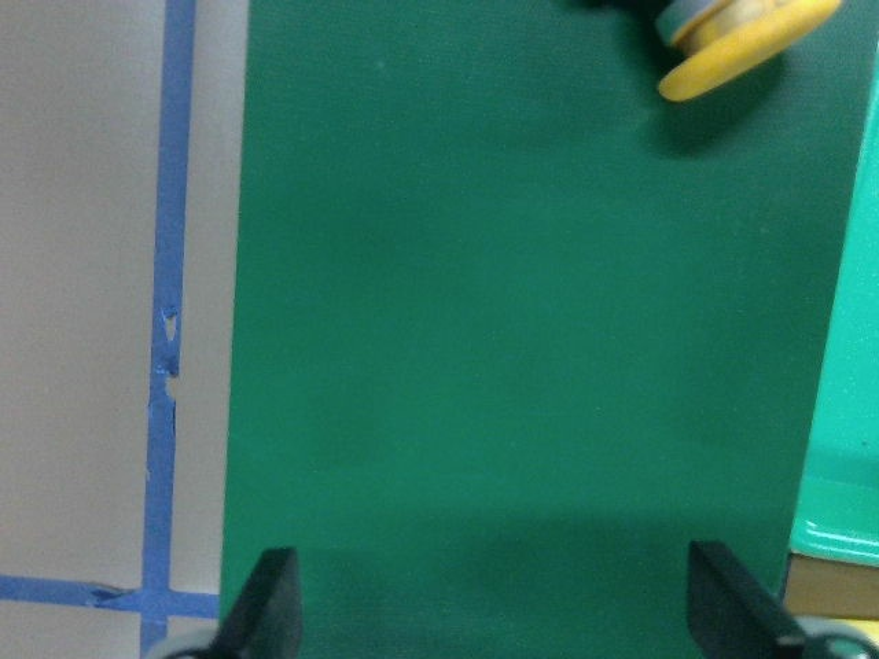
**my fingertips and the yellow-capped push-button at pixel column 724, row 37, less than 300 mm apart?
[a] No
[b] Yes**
b

